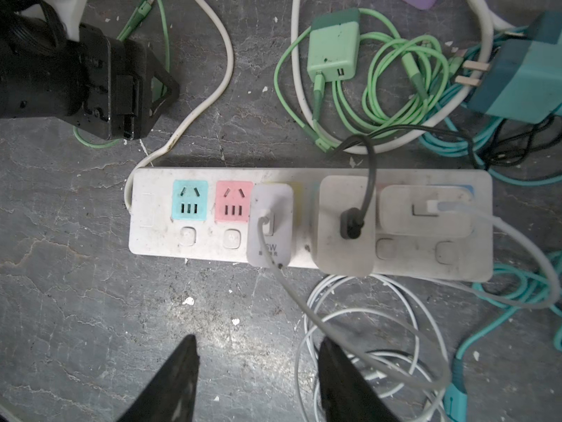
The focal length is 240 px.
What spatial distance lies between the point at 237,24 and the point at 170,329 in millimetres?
307

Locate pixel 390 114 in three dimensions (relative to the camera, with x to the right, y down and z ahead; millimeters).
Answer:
(99, -83, 228)

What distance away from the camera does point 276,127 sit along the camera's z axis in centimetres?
23.6

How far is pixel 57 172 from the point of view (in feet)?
0.844

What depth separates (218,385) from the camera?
0.739 ft

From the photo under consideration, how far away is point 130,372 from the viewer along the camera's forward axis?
0.767ft

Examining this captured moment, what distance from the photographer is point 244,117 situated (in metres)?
0.240

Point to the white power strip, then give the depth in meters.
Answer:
(304, 259), 0.196 meters

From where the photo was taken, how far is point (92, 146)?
25.5 centimetres

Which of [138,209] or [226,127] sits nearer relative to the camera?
[138,209]

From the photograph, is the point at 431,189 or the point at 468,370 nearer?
the point at 431,189

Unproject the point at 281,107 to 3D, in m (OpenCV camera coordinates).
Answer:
(-0.001, -0.097, 0.237)

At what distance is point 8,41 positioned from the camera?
12.2 centimetres

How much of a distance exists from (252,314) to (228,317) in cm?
2.4

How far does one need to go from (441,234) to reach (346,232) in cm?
5.0

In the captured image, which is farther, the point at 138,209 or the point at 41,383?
the point at 41,383

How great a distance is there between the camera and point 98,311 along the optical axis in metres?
0.241

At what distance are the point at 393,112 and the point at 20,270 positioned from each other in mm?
442
